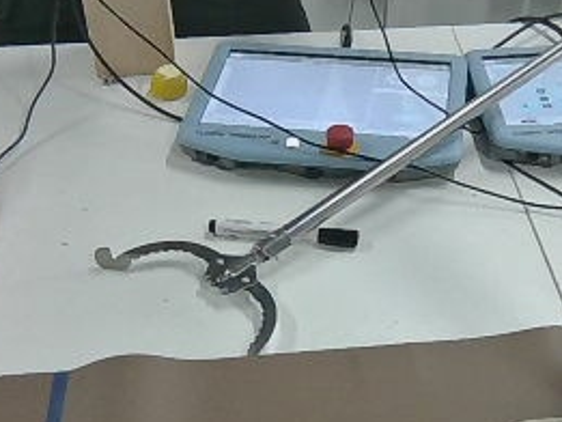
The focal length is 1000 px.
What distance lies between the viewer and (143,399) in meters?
0.66

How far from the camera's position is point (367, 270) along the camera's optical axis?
916 mm

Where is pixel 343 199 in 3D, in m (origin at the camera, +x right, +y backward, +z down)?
(0.059, -0.948, -0.011)

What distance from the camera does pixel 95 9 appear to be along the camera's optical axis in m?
1.18

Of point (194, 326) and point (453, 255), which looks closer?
point (194, 326)

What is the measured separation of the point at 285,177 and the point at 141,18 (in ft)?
0.94

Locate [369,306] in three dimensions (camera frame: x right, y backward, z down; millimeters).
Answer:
(77, -875, 84)

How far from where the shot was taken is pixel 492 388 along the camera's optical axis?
0.65m

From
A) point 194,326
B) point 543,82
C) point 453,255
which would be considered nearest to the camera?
point 194,326

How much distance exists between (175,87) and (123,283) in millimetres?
329

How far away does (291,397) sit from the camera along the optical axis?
652 mm

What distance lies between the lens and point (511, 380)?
2.141ft

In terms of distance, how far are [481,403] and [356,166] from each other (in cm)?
40.8

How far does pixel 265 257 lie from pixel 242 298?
4.5cm

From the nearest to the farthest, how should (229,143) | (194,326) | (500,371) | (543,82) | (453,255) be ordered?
(500,371), (194,326), (453,255), (229,143), (543,82)

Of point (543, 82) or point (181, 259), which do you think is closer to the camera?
point (181, 259)

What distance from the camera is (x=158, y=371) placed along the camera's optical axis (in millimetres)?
678

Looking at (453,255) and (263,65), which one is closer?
(453,255)

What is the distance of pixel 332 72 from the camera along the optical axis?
3.802 ft

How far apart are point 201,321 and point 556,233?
350 millimetres

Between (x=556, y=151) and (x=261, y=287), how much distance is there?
35.8 centimetres

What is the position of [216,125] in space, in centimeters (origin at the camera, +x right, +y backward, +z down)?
(-6.7, -107.0, -8.9)

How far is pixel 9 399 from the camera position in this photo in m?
0.67
